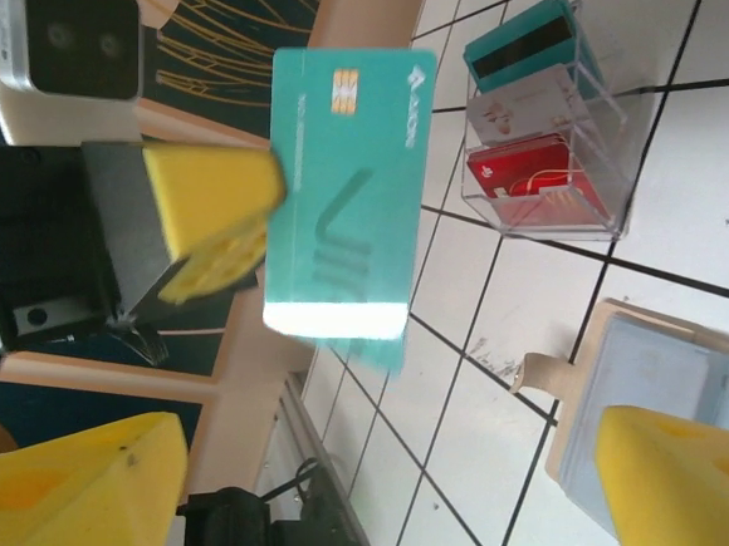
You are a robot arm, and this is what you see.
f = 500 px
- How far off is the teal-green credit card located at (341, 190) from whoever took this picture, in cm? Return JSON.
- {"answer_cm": 14.0}
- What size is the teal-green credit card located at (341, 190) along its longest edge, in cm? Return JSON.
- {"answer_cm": 8.4}
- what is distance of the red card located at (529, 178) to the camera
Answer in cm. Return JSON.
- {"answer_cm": 30.2}
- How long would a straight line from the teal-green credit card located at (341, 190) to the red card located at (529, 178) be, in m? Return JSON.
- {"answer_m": 0.194}
